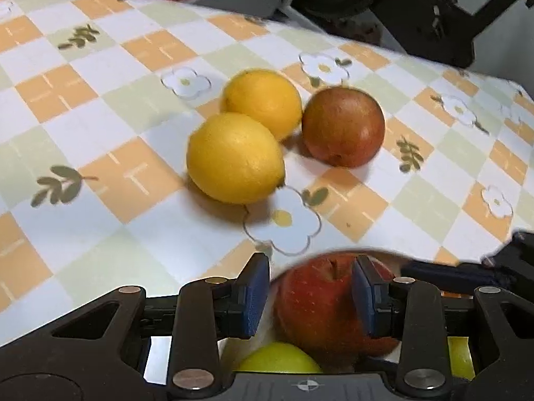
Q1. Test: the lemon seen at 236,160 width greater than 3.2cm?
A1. Yes.

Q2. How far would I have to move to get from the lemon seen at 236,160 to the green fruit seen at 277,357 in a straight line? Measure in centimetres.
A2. 11.7cm.

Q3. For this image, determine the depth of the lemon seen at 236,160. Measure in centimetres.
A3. 23.0cm.

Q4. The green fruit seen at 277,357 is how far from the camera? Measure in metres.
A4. 0.161m.

